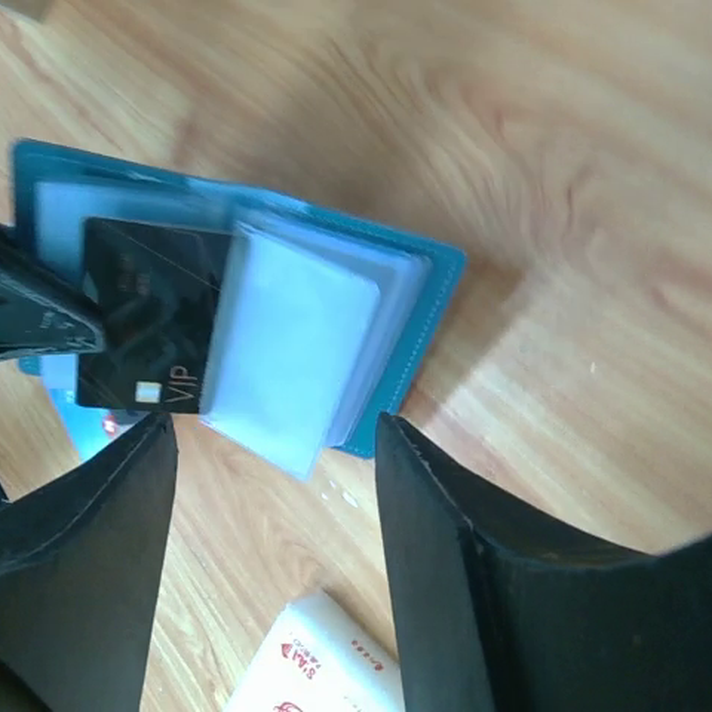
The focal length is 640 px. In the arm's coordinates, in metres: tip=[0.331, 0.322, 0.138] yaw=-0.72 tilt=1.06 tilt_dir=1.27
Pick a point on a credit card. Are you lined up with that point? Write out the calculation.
Credit card: at (156, 266)
Spot straight below the gripper: (460, 407)
Error right in the picture ≈ -0.066 m
Error up in the picture ≈ 0.051 m
Picture right, in the arm's axes = (cos(yaw), sin(yaw)) = (cos(-0.72), sin(-0.72)) = (0.752, -0.659)
Picture up, in the arm's axes = (-sin(yaw), cos(yaw)) = (0.659, 0.752)
Move = error right × picture right + error up × picture up = -0.066 × (0.752, -0.659) + 0.051 × (0.659, 0.752) = (-0.016, 0.082) m
Target = tip + move = (0.331, 0.322) + (-0.016, 0.082) = (0.315, 0.404) m
Length of the move = √((-0.016)² + 0.082²) = 0.084 m
Lined up (within 0.02 m)? 0.084 ≥ 0.02, so no
